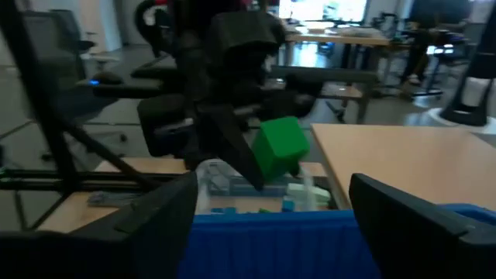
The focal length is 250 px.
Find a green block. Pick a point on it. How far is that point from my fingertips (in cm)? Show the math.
Where the fingertips would meet: at (275, 182), depth ≈ 10.9 cm
Green block: at (280, 146), depth ≈ 18.4 cm
Ahead = object depth - fingertip depth = 18.4 - 10.9 = 7.5 cm
Right of the fingertips ≈ 1.1 cm
Down from the fingertips ≈ -1.4 cm
Distance = sqrt(ahead^2 + right^2 + down^2) = sqrt(7.5^2 + 1.1^2 + (-1.4)^2) = 7.7 cm
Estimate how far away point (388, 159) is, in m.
0.92
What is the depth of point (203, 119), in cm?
21.3
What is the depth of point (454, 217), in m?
0.07
